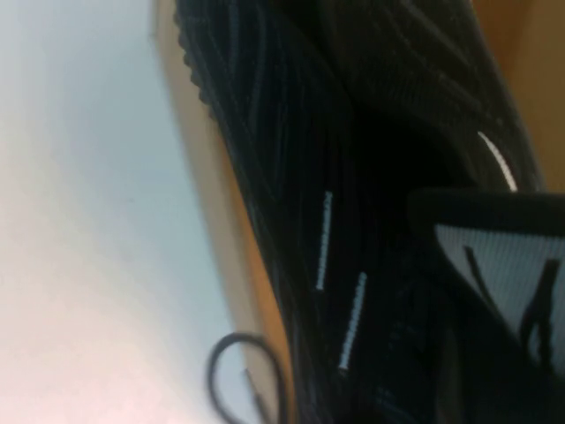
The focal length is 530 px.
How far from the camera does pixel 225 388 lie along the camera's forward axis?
13.18 inches

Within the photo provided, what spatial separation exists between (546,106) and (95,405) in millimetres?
326

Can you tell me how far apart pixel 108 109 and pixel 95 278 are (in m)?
0.10

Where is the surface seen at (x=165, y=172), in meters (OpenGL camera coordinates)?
(-0.069, 0.029, -0.336)

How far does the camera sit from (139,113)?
33.5 centimetres

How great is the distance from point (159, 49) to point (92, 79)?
0.04 m

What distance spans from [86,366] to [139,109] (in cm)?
15.9

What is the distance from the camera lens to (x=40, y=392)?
308mm

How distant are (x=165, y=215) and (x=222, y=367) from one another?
102mm

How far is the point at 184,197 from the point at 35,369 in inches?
5.19

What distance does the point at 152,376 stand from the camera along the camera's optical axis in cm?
32.4

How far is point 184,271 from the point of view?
0.33 meters

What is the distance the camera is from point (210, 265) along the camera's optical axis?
13.32 inches

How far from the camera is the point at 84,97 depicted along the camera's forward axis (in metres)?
0.33

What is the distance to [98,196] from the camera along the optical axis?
0.32m

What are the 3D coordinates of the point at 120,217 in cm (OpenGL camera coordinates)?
(-9.5, 0.0, -32.7)

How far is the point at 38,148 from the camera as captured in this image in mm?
318

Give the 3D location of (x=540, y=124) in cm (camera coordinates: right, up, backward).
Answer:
(16.7, 5.9, -33.7)
